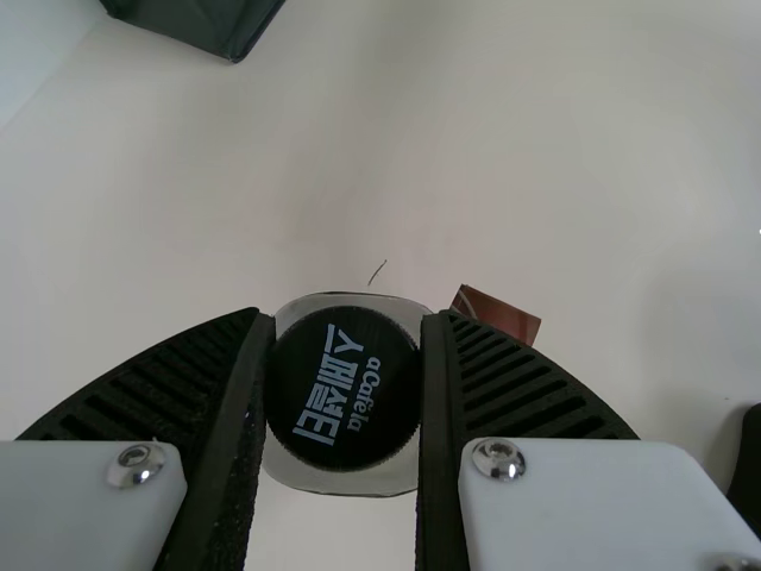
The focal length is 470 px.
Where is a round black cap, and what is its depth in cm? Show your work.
Pixel: (341, 386)
Edge pixels: (339, 469), (346, 306)
Apparent size = sqrt((346 - 339)^2 + (469 - 306)^2) = 163 px
Actual size ≈ 3.7 cm
Depth = focal length * actual size / apparent size = 470 * 3.7 / 163 = 10.7 cm
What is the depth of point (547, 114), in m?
0.365
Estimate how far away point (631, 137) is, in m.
0.358
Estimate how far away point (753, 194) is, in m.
0.343
